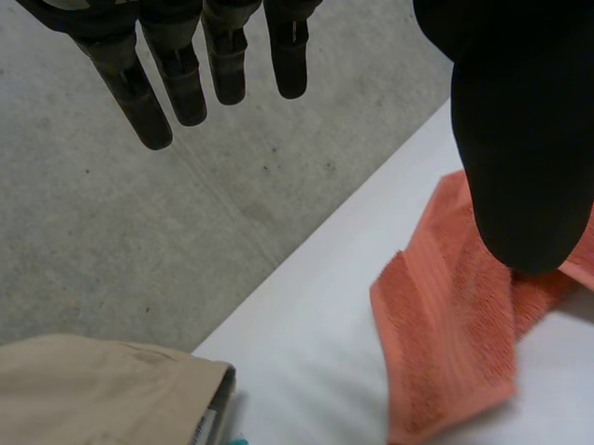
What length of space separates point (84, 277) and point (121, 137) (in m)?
0.221

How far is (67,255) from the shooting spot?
0.529 metres

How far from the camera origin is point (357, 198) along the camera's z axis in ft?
2.305

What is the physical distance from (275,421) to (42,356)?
190mm

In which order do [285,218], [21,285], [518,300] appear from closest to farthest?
[518,300] < [21,285] < [285,218]

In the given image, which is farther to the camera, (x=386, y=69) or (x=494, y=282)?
(x=386, y=69)

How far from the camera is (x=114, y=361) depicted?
30.1 cm

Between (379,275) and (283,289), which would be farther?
(283,289)

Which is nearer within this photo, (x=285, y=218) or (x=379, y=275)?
(x=379, y=275)

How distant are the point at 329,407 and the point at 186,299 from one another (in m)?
0.382

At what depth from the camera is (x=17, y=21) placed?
1.721ft

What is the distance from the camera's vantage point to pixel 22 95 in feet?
1.707

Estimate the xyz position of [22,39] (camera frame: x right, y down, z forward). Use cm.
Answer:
(-39.3, -26.3, 52.6)

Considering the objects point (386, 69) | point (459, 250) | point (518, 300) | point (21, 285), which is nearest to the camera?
point (518, 300)

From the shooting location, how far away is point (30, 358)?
0.898ft

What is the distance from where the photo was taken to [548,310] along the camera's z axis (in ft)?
0.735

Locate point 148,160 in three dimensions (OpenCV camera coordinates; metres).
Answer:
(-0.239, -0.099, 0.588)

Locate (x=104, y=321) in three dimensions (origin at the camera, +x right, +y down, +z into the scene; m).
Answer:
(-0.288, 0.148, 0.543)

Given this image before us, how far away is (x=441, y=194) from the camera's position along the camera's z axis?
0.439 m

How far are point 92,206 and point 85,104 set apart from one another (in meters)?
0.157

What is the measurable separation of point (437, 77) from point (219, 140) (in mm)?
579

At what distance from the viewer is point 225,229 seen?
0.635 meters

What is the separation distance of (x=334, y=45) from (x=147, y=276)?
0.585 meters
